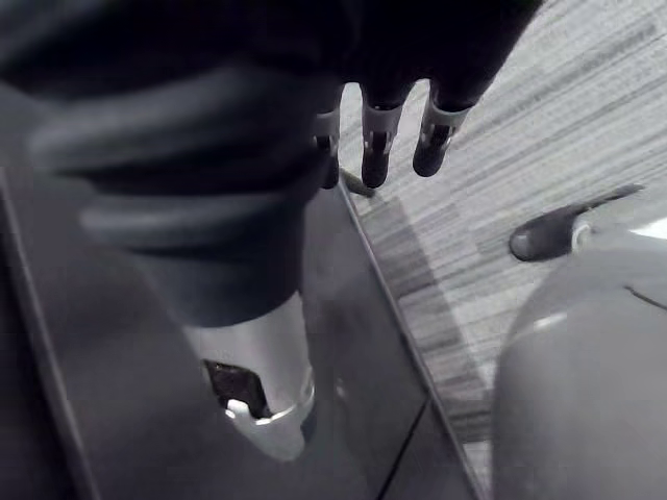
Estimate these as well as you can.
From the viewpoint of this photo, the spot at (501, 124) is 52.1 centimetres away.
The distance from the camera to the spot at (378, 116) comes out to 12.2 centimetres.
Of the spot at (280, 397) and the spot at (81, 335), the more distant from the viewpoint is the spot at (81, 335).
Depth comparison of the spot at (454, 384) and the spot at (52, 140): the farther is the spot at (454, 384).
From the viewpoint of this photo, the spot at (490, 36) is 6.7 centimetres away.
